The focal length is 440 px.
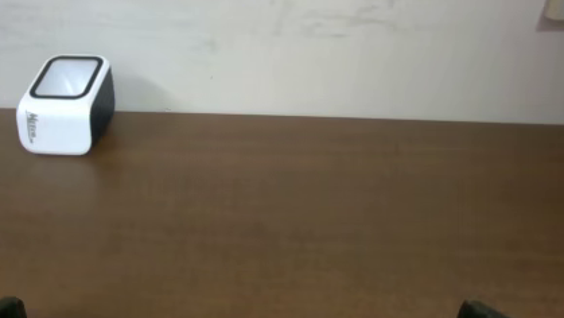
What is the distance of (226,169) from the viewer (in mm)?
495

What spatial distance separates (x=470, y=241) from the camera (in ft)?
1.320

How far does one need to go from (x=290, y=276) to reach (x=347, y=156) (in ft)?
0.714

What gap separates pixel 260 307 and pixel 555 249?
26.4 centimetres

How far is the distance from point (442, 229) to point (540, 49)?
0.327 meters

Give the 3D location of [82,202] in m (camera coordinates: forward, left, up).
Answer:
(0.422, 0.201, -0.044)

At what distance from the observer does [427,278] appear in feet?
1.176

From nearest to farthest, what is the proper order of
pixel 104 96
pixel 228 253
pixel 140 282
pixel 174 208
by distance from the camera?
pixel 140 282, pixel 228 253, pixel 174 208, pixel 104 96

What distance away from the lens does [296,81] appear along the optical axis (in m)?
0.612

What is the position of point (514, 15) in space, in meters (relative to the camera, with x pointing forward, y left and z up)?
(0.571, -0.287, 0.178)

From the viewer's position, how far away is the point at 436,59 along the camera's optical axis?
59.9 centimetres

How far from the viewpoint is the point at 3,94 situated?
24.31 inches

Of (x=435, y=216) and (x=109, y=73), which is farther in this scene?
(x=109, y=73)

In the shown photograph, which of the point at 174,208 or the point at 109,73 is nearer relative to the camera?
the point at 174,208

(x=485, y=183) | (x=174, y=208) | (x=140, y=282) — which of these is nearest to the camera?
(x=140, y=282)

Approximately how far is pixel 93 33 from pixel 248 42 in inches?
8.38

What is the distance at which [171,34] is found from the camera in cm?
57.8

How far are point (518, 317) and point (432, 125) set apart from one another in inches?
13.22

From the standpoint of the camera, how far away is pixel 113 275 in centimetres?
33.8

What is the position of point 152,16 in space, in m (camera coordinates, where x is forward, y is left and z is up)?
(0.567, 0.172, 0.189)

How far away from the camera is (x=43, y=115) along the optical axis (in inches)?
18.81

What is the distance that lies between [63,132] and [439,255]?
1.364 feet
